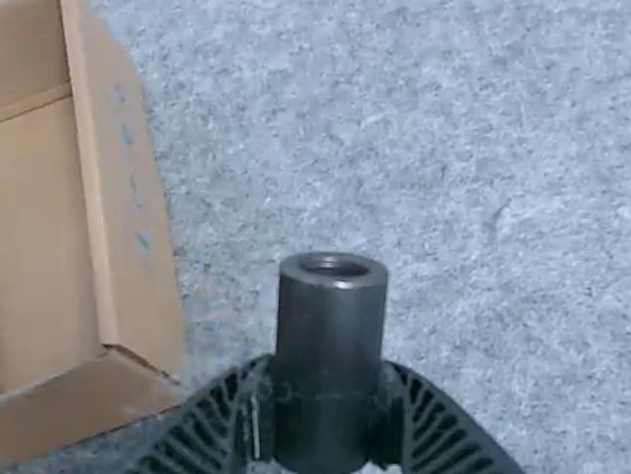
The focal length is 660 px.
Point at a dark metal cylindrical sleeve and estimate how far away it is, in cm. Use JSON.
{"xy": [333, 294], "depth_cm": 11.2}
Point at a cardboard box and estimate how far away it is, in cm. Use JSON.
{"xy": [13, 138], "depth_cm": 27.6}
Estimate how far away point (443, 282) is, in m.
0.213
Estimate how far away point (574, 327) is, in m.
0.199
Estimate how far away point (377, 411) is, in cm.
12.1
